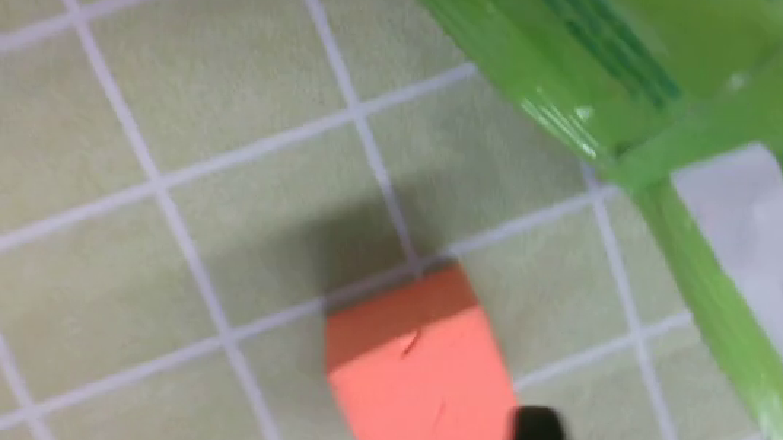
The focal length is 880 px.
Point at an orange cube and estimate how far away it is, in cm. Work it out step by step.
Pixel: (420, 397)
Opposite edges: (344, 417), (500, 352)
Apparent size = sqrt((500 - 344)**2 + (417 - 352)**2) = 169 px
Actual size ~ 3.5 cm
Distance = focal length * actual size / apparent size = 880 * 3.5 / 169 = 18.2 cm
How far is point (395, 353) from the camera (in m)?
0.182
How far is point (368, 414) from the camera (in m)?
0.185
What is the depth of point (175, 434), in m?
0.213
